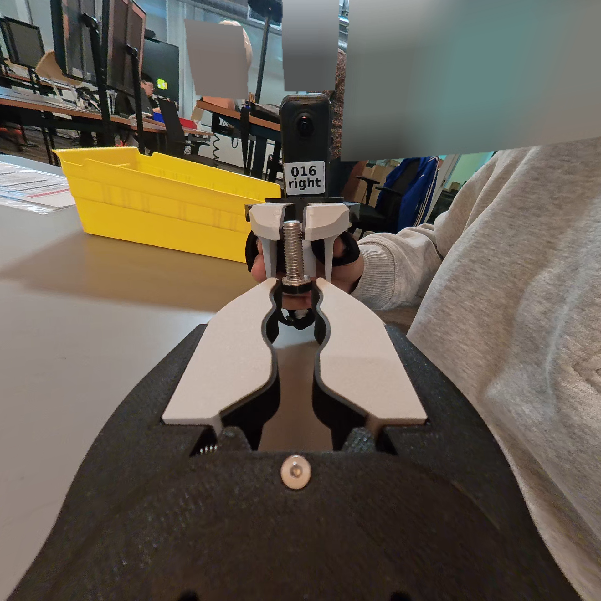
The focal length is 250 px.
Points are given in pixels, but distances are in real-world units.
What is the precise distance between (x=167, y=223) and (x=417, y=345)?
1.172 feet

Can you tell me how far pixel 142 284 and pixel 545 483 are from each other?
0.385 m

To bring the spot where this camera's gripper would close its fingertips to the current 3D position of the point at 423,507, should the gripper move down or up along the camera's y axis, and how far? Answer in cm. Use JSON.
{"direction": "down", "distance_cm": 4.6}

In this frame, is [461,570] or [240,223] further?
[240,223]

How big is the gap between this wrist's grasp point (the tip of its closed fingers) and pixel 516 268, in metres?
0.174

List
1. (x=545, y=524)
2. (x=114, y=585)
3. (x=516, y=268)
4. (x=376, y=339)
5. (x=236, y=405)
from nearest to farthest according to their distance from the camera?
1. (x=114, y=585)
2. (x=236, y=405)
3. (x=376, y=339)
4. (x=545, y=524)
5. (x=516, y=268)

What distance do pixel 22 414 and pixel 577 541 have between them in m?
0.323

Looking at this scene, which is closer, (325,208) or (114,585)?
(114,585)

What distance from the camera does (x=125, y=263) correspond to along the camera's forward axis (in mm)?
326

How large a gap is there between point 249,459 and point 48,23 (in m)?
8.681

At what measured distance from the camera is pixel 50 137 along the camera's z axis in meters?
2.631

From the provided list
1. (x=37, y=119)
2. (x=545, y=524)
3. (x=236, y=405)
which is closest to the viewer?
(x=236, y=405)

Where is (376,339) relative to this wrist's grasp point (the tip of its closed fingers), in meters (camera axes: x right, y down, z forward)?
(0.028, 0.023, -0.057)

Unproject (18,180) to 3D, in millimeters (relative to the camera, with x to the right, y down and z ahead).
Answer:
(-526, -223, 470)

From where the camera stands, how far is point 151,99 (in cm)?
321.7

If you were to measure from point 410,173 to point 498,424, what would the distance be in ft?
7.975

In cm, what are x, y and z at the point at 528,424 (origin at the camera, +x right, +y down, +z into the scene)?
(14.9, 8.1, 16.4)

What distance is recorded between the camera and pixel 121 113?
2.898 metres

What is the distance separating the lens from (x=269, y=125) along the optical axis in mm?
1440

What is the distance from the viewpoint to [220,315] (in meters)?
0.099

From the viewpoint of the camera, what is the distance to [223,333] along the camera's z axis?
0.298 feet

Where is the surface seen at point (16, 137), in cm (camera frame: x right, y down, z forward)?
(-382.2, -219.0, 339.6)

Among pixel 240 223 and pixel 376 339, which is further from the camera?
pixel 240 223

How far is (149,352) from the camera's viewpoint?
219mm

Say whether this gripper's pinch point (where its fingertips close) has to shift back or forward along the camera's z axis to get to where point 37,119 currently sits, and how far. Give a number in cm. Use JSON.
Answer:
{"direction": "forward", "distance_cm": 151.0}

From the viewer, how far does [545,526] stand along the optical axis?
0.469 ft

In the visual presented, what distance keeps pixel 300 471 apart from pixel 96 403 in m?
0.187
